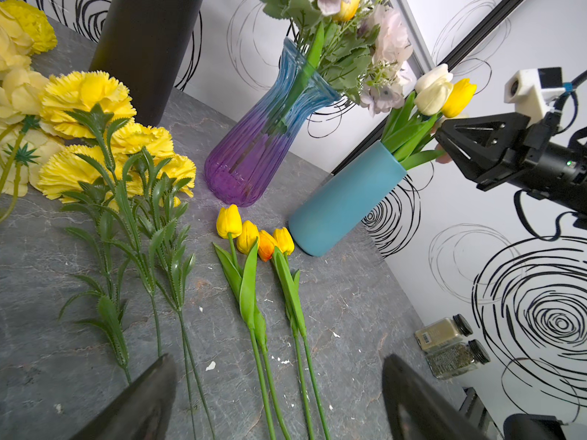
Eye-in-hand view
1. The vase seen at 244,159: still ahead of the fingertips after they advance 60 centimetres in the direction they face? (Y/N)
N
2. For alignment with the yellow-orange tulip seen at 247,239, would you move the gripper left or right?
Going by the photo, left.
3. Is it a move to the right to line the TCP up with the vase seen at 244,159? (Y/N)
N
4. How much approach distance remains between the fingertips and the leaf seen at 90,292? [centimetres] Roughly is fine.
The leaf seen at 90,292 is 9 centimetres ahead.
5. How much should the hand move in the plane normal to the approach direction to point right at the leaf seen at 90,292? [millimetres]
The alignment correction needed for the leaf seen at 90,292 in the tool frame is 157 millimetres to the left and 52 millimetres down.
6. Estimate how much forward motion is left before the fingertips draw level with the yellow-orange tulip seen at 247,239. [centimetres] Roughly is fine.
Roughly 24 centimetres.
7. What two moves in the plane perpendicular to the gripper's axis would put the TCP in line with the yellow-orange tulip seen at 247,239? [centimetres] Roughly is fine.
The gripper should go 5 centimetres to the left and 9 centimetres down.
